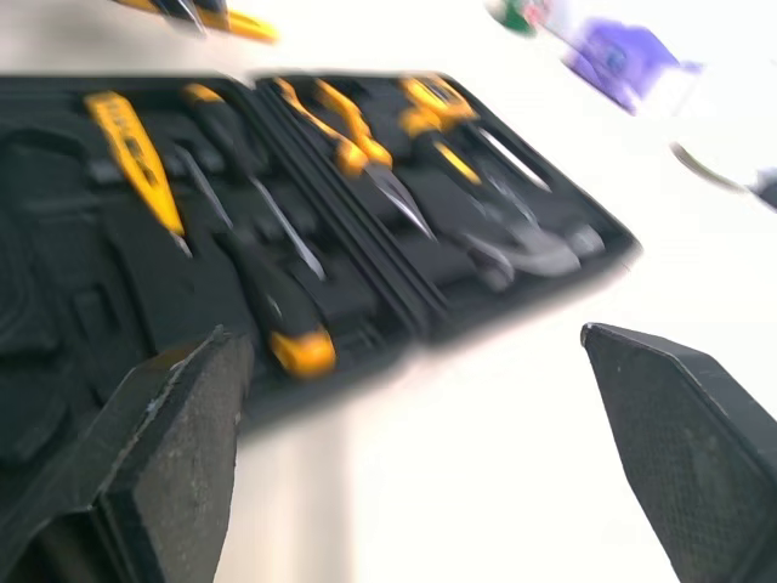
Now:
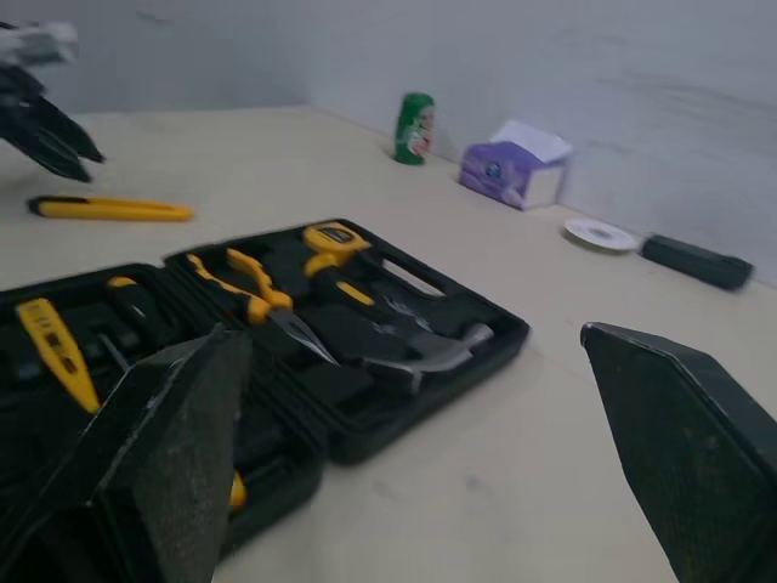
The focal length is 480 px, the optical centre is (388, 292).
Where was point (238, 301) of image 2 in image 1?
[333, 145]
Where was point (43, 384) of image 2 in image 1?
[122, 190]
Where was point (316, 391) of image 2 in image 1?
[413, 262]
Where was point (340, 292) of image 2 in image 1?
[443, 159]
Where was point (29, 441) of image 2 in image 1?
[108, 248]
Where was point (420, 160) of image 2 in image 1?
[531, 32]
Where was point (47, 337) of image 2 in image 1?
[126, 140]
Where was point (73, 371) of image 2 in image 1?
[154, 183]
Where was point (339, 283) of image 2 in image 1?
[442, 150]
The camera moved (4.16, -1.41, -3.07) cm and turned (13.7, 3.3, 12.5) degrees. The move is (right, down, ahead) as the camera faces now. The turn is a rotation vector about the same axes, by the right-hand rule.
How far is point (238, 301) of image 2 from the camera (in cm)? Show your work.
Match in image 1: (333, 145)
Lens distortion: small
With the camera's turn undone = (333, 145) rotated by (-13.7, -3.3, -12.5) degrees = (290, 280)
Disparity in x = 290 − 238 = 52 px
Pixels from centre = 290 − 388 = -98 px
Depth = (focal length × move right − pixels from centre × move ahead) ÷ disparity = (480 × 4.16 − (-98) × (-3.07)) ÷ 52 = (1996.8 − 300.86) ÷ 52 = 1695.94 ÷ 52 = 32.6 cm
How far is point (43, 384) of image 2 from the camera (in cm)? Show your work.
Match in image 1: (122, 190)
Lens distortion: small
With the camera's turn undone = (122, 190) rotated by (-13.7, -3.3, -12.5) degrees = (83, 368)
Disparity in x = 83 − 43 = 40 px
Pixels from centre = 83 − 388 = -305 px
Depth = (focal length × move right − pixels from centre × move ahead) ÷ disparity = (480 × 4.16 − (-305) × (-3.07)) ÷ 40 = (1996.8 − 936.35) ÷ 40 = 1060.45 ÷ 40 = 26.5 cm
